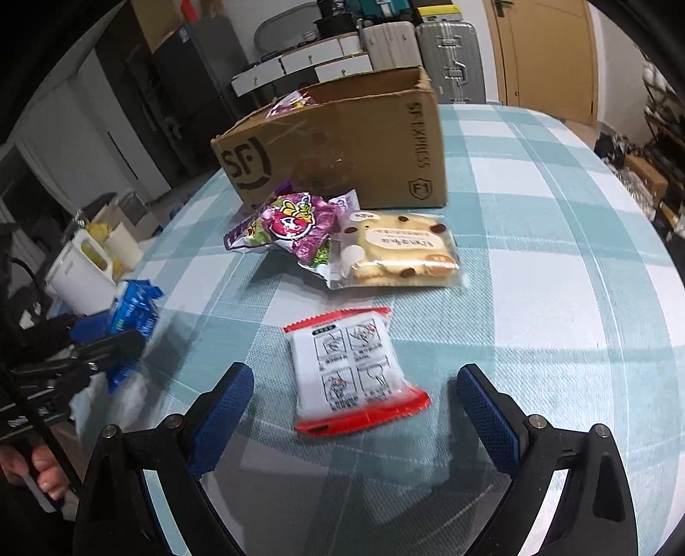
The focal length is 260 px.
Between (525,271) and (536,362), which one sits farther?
(525,271)

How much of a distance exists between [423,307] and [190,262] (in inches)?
11.48

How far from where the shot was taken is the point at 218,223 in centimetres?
32.9

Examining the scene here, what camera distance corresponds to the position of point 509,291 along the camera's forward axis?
0.151 m

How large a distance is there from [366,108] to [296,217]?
9.7cm

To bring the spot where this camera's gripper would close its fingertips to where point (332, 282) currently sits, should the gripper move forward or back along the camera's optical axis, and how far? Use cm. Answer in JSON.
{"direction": "forward", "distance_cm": 2.6}

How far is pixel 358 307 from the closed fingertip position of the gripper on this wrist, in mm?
55

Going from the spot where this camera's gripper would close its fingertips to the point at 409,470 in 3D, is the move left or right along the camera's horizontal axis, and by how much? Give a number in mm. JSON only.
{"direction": "right", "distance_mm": 26}

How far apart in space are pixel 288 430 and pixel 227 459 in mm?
51

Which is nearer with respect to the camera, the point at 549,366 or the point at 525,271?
the point at 549,366

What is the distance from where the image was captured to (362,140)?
17.9cm

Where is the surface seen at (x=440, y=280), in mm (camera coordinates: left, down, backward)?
(-54, -9, -159)

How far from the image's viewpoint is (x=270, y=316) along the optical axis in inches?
7.63

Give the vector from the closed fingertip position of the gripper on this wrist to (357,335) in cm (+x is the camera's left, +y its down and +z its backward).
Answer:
(0.0, -1.6, -0.4)

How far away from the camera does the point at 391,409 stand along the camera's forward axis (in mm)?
117

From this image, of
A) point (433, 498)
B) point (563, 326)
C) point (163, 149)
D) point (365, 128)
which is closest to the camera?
point (433, 498)

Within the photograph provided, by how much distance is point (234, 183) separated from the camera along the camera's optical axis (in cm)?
24.3

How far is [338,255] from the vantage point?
0.538ft

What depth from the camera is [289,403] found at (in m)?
0.147

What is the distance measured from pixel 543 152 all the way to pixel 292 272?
0.349 metres

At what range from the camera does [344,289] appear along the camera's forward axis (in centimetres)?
18.8

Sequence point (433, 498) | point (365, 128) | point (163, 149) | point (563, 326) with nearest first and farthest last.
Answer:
point (433, 498), point (563, 326), point (365, 128), point (163, 149)

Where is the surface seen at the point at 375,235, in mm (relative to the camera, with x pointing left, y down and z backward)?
(-14, -39, -169)

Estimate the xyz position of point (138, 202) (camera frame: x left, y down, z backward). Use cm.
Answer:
(157.8, -67.4, -133.9)

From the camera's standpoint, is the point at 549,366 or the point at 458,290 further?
the point at 458,290

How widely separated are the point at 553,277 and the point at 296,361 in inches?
7.00
